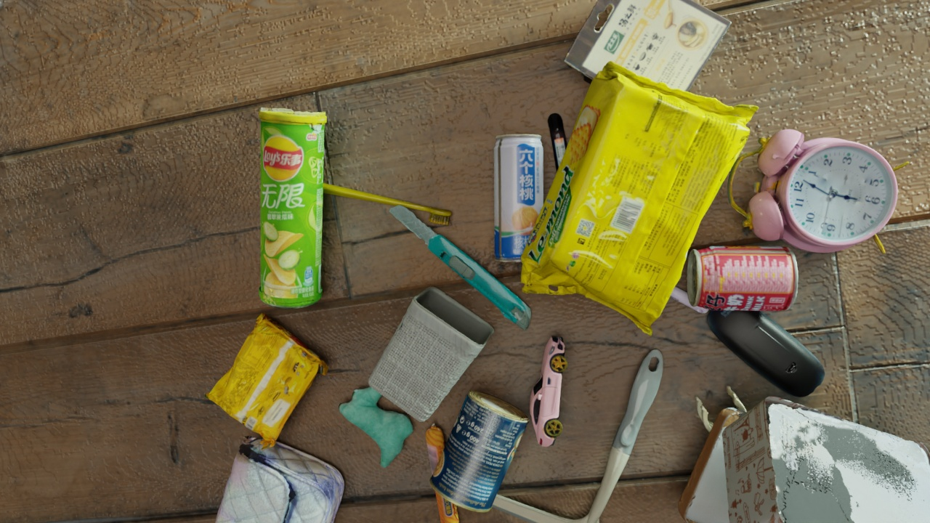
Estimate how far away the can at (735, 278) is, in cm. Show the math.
Edge pixels: (686, 278), (798, 278)
Physical size parallel to the image plane: about 11.4 cm
Apparent size = 798 - 686 = 112 px
Focal length: about 670 px
Distance from the camera = focal length * physical size / apparent size = 670 * 11.4 / 112 = 68.2 cm
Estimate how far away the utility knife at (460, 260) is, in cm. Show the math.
Edge pixels: (395, 205), (529, 322)
Physical size parallel to the image plane: about 20.2 cm
Apparent size = sqrt((529 - 395)^2 + (322 - 205)^2) = 178 px
Distance from the camera = focal length * physical size / apparent size = 670 * 20.2 / 178 = 76.0 cm
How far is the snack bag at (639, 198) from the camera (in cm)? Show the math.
Edge pixels: (677, 89), (594, 300)
Physical size parallel to the image plane: about 22.4 cm
Apparent size = sqrt((677 - 594)^2 + (300 - 89)^2) = 227 px
Distance from the camera = focal length * physical size / apparent size = 670 * 22.4 / 227 = 66.1 cm
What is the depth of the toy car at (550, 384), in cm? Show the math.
Edge pixels: (551, 336), (543, 447)
Physical size parallel to the image plane: about 12.3 cm
Apparent size = sqrt((551 - 543)^2 + (447 - 336)^2) = 111 px
Distance from the camera = focal length * physical size / apparent size = 670 * 12.3 / 111 = 74.2 cm
